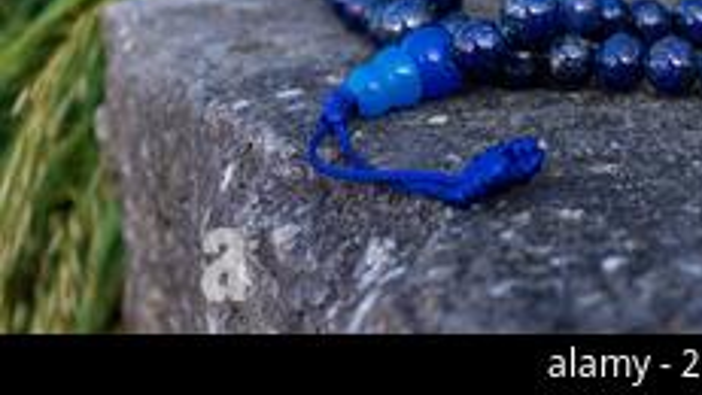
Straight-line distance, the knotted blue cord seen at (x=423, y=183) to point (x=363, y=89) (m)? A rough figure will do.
0.04
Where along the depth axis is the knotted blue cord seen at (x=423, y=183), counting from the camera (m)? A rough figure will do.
0.36
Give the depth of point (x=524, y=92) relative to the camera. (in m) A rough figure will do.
0.41
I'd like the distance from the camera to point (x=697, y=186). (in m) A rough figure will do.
0.36
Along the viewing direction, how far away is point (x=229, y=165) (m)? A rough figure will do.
0.40
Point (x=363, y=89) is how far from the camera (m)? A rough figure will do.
0.39
